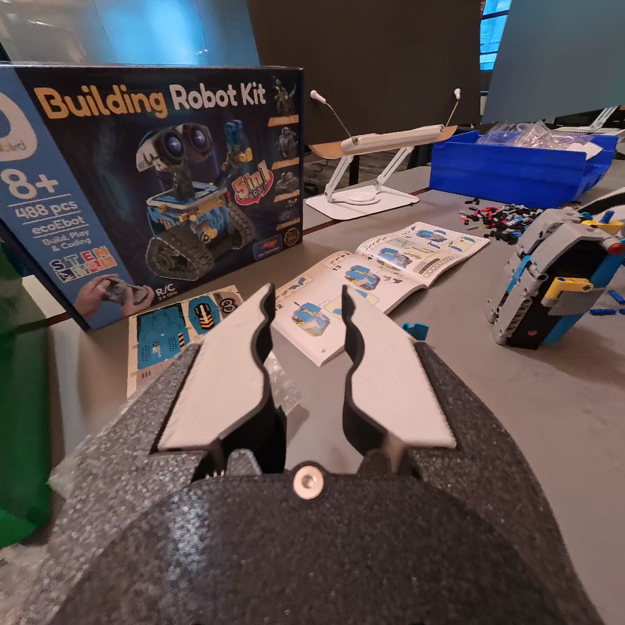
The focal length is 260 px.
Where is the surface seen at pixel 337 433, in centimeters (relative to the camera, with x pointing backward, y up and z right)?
(-19.8, -9.1, 1.9)

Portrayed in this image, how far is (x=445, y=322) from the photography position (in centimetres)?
28.5

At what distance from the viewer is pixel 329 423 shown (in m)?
0.204

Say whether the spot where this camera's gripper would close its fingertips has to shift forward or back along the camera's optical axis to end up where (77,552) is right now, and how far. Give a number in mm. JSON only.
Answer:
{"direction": "back", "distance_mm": 107}

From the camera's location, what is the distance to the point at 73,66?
19.6 centimetres

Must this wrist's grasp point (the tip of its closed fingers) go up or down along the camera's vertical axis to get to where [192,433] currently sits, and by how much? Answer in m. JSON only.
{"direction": "down", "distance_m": 0.044}

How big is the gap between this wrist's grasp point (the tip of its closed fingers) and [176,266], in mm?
247

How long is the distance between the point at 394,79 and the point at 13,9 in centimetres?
396.7

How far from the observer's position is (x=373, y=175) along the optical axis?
10.447 feet

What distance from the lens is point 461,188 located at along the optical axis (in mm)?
603

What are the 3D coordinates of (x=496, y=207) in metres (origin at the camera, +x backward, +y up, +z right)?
(-0.531, 0.213, 0.373)

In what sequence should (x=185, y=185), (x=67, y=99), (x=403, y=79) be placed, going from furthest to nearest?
(x=403, y=79)
(x=185, y=185)
(x=67, y=99)

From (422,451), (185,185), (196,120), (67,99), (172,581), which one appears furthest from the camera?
(185,185)

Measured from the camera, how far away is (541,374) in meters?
0.228

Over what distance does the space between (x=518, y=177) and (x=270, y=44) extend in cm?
49.4

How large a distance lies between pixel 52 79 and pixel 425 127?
0.507m

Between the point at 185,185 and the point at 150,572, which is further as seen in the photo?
the point at 185,185

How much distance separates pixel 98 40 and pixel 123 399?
4083 mm

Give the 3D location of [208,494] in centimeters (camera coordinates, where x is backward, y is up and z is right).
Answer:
(-5.0, -3.4, -2.0)

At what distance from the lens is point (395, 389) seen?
7.6 centimetres

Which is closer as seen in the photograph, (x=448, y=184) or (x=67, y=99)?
(x=67, y=99)

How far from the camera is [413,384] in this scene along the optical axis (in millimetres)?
77

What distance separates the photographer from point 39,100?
193 millimetres

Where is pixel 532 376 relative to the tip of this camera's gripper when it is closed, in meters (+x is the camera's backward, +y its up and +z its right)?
(-0.074, -0.070, 0.190)

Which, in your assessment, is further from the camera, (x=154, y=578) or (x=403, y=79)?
(x=403, y=79)

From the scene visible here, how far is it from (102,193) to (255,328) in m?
0.254

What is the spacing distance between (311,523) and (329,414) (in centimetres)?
17.0
